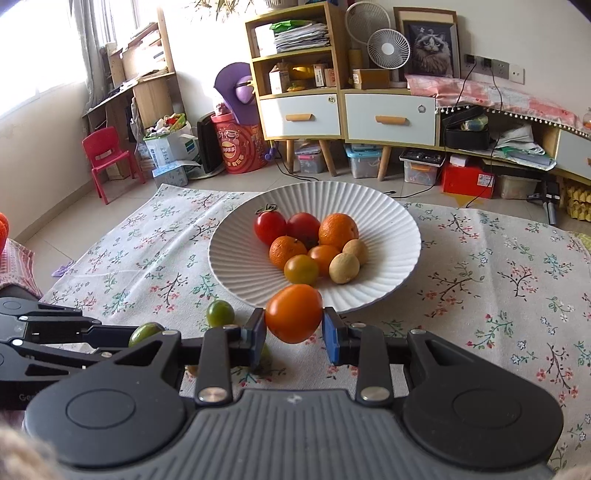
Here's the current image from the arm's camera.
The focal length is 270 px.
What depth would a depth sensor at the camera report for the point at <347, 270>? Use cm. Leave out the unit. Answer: 22.8
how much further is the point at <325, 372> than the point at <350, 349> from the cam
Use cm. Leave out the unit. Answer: 9.3
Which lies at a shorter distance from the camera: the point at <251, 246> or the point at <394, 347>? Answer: point at <394, 347>
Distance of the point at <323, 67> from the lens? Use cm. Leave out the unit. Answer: 102.1
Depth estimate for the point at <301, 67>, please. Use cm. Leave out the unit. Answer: 104.7
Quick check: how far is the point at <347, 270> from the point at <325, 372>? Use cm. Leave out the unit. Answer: 8.6
